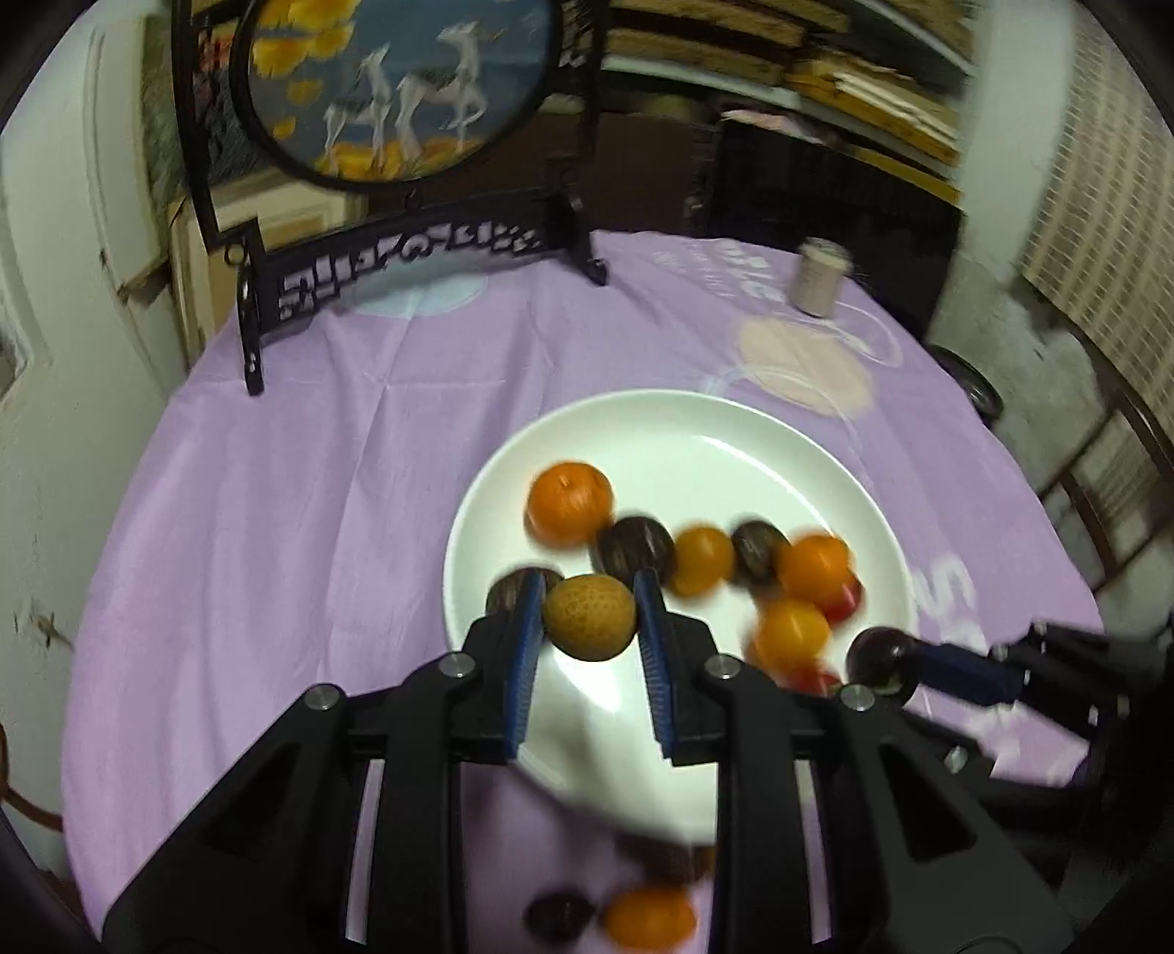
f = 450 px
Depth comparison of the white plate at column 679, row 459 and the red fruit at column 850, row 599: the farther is the white plate.
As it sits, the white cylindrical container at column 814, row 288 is 3.3 inches tall.
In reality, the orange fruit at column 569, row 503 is 1.7 inches wide.
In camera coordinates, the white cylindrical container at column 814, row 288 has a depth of 18.3 inches.
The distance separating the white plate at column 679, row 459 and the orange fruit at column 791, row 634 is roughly 5.3 inches.
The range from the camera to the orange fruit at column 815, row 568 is 7.6 inches.
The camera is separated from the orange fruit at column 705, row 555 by 8.3 inches.
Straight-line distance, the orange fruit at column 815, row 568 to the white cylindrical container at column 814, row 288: 16.2 inches.
